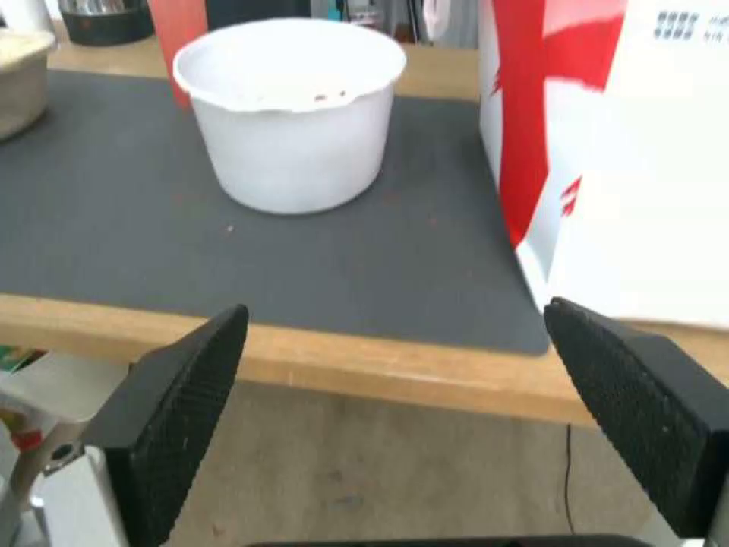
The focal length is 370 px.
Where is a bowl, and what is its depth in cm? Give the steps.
Position in the image: (302, 149)
Edge pixels: (195, 116), (389, 116)
Size in pixels = 389 − 195 = 194 px
Actual size ≈ 18.0 cm
Distance from the camera = focal length × actual size / size in pixels = 370 × 18.0 / 194 = 34.3 cm
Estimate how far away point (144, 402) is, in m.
0.08
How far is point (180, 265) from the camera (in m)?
0.32
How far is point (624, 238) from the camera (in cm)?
25.7
